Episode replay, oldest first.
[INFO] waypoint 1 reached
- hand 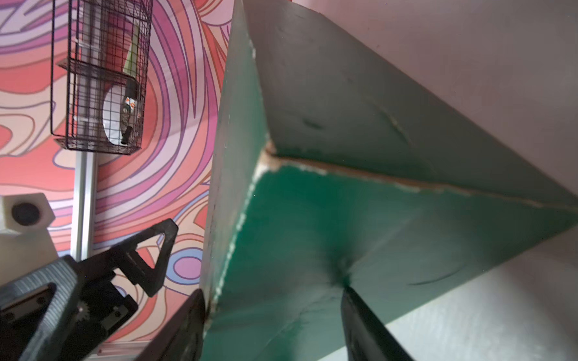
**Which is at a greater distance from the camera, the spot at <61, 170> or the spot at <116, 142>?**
the spot at <61, 170>

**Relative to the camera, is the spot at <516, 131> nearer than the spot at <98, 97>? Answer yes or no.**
yes

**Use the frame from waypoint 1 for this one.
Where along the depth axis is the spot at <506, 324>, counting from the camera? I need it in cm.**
9.6 centimeters

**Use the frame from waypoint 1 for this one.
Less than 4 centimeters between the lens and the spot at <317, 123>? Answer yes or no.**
no

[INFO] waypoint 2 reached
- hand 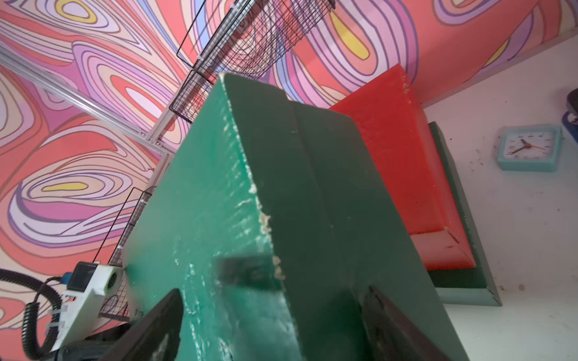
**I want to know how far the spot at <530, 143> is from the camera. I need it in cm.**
37.3 centimeters

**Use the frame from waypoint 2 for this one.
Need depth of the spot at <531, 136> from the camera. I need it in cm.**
37.7 centimeters

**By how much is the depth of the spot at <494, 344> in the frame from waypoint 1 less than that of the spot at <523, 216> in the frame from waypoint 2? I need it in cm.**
26.2 centimeters

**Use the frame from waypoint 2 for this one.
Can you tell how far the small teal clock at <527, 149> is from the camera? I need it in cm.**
37.3 centimeters

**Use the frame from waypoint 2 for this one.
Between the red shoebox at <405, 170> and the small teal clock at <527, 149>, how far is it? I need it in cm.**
27.3 centimeters

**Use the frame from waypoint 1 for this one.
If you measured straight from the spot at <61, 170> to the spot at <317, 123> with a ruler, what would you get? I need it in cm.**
59.3 centimeters

